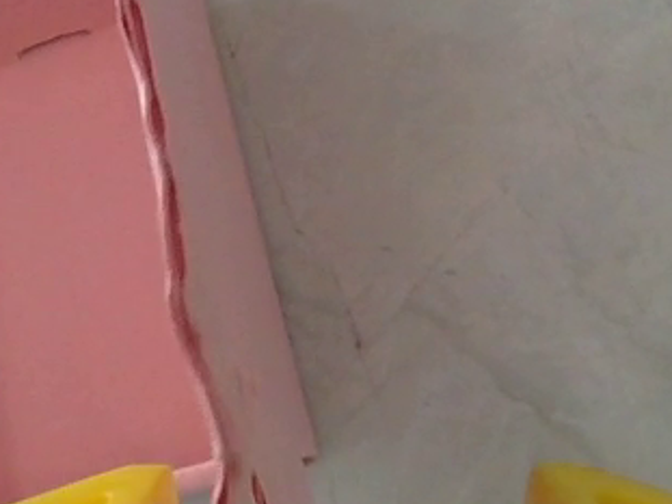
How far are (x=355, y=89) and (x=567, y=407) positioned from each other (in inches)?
4.16

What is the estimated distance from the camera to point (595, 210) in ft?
0.744

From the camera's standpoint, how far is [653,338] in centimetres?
21.8

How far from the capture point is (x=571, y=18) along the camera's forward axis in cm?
23.7

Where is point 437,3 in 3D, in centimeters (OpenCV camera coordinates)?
(3.0, -7.3, 24.6)

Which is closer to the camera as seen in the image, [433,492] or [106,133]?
[433,492]

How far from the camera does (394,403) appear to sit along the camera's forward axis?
0.229 meters

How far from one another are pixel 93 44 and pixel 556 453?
0.180 m

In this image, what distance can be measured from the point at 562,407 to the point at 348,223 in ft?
0.246

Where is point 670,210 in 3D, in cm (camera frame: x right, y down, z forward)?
(8.8, -1.1, 22.3)

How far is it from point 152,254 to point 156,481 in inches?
6.19

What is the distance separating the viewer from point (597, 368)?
0.220 metres

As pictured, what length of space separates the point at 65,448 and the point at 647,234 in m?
0.170

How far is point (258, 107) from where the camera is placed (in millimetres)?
252

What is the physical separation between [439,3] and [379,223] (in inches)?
2.69

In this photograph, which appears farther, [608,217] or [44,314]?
[44,314]

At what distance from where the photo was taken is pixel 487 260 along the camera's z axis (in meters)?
0.230

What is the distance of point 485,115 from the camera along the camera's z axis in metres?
0.237

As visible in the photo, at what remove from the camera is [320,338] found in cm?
23.6

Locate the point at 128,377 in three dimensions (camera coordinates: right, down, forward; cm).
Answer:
(-5.8, 3.5, 24.2)
